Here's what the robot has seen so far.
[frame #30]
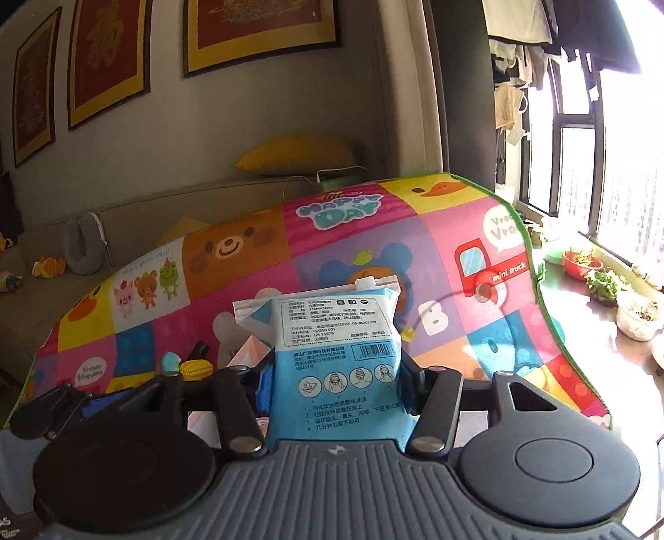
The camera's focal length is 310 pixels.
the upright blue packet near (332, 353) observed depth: 4.6 inches.
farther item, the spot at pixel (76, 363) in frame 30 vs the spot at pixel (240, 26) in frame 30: The spot at pixel (240, 26) in frame 30.
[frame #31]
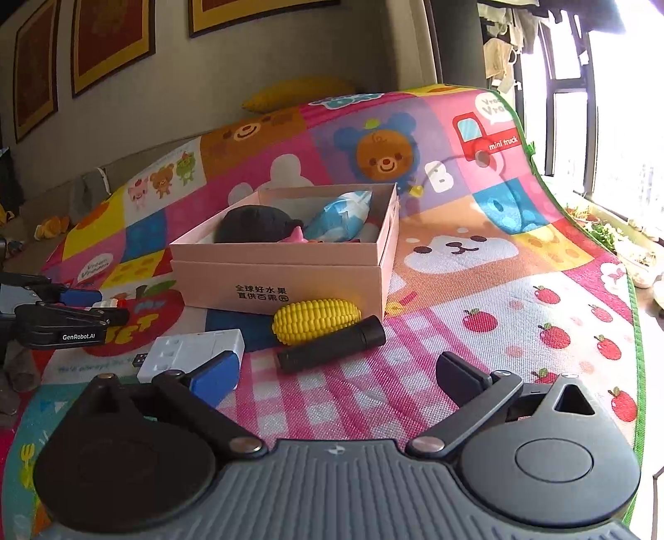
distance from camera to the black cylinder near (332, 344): 8.1 inches.
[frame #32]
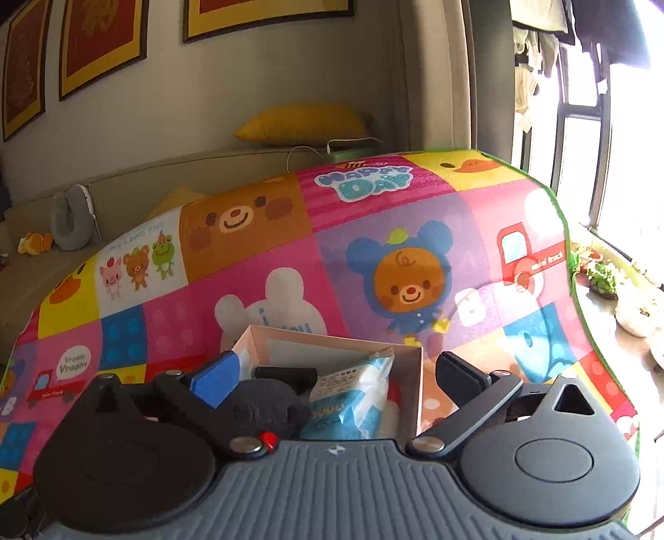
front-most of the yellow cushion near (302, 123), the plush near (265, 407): The plush.
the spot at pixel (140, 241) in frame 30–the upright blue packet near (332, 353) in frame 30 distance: 52.9 inches.
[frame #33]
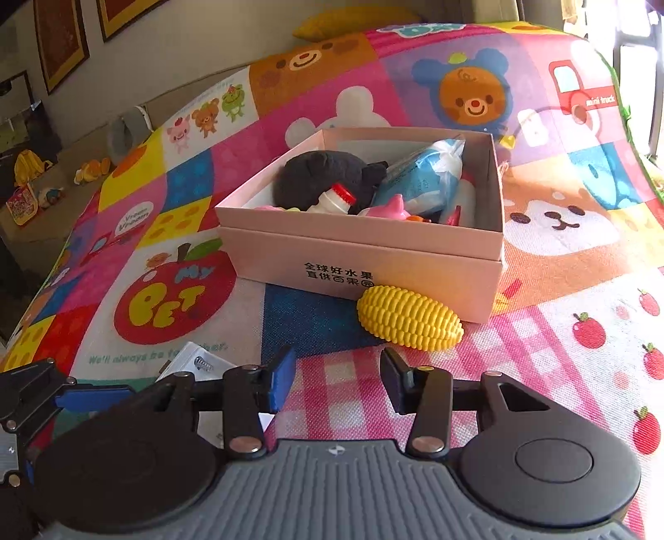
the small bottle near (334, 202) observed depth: 9.2 inches.
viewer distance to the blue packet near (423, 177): 8.8 inches.
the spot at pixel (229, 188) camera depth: 16.2 inches.
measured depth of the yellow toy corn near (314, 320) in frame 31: 8.6 inches.
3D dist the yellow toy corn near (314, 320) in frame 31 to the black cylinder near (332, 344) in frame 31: 0.9 inches.
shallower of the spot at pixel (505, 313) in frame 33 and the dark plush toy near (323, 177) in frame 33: The spot at pixel (505, 313) in frame 33.
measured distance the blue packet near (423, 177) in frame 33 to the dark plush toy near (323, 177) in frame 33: 3.1 inches.
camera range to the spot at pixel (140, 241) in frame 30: 45.0 inches.
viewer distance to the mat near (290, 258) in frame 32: 15.0 inches.
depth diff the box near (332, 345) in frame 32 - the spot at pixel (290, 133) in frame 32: -20.5 inches.
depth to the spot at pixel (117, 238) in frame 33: 16.1 inches.
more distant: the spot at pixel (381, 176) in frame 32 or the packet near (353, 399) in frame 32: The spot at pixel (381, 176) in frame 32.
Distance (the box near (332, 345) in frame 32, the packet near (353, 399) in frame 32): 3.2 inches.
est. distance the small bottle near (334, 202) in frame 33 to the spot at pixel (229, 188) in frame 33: 9.6 inches.
